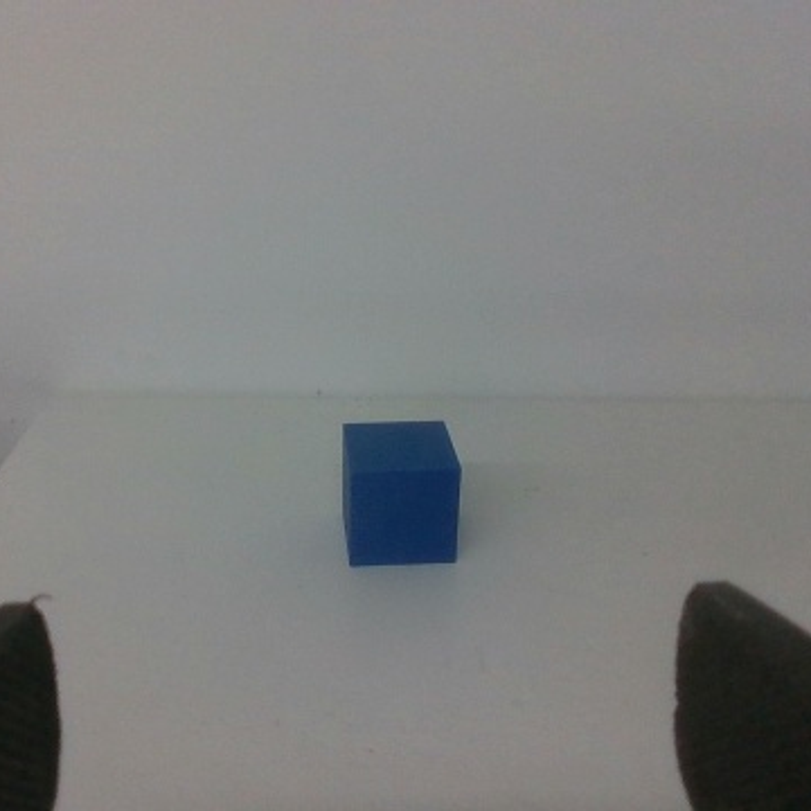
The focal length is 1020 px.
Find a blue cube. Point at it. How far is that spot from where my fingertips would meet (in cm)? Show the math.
Where the fingertips would meet: pixel (366, 671), depth ≈ 11.9 cm
Blue cube: pixel (399, 489), depth ≈ 44.3 cm
Ahead = object depth − fingertip depth = 44.3 − 11.9 = 32.4 cm
Right of the fingertips ≈ 2.5 cm
Down from the fingertips ≈ 0.5 cm
Total distance = √(ahead² + right² + down²) = √(32.4² + 2.5² + 0.5²) = 32.5 cm
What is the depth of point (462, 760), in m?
0.362
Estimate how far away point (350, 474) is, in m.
0.440
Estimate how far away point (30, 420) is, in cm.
65.0
